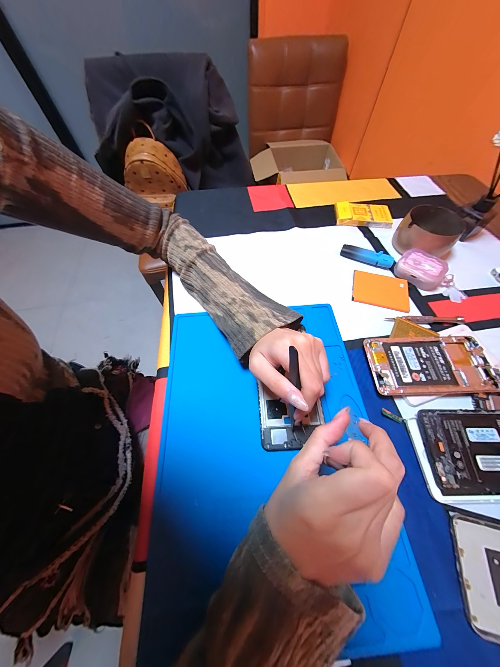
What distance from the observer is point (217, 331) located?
0.298m

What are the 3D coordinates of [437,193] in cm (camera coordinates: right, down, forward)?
(41.2, -30.7, 47.1)

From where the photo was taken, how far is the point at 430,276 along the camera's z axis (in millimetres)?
320

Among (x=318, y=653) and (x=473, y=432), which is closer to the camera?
(x=318, y=653)

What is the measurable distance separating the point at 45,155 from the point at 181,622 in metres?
0.397

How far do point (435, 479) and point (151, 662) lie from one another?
0.278 metres

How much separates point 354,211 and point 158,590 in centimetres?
57.6

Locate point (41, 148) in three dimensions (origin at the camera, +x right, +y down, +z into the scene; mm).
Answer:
(-177, -157, 182)

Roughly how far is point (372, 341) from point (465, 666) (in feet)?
0.861

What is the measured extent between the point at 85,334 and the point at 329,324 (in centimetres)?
135.0

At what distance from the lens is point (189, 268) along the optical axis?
0.979 feet

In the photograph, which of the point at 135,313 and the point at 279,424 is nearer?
the point at 279,424

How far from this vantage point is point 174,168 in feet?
2.459

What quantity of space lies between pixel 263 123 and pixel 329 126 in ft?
1.015

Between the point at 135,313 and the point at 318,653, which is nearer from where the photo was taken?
the point at 318,653

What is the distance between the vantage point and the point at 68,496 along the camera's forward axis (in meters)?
0.285

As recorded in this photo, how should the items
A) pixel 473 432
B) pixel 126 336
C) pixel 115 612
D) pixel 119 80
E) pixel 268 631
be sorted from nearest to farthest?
pixel 268 631 < pixel 473 432 < pixel 115 612 < pixel 119 80 < pixel 126 336

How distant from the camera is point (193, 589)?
17.7cm

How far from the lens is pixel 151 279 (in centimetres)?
83.6

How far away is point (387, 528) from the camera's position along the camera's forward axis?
0.128 metres

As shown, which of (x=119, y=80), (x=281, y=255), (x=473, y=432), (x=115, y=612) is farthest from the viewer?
(x=119, y=80)

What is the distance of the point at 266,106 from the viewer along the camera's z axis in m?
0.970

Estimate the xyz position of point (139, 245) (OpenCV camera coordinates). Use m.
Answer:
(-0.153, -0.122, 0.297)
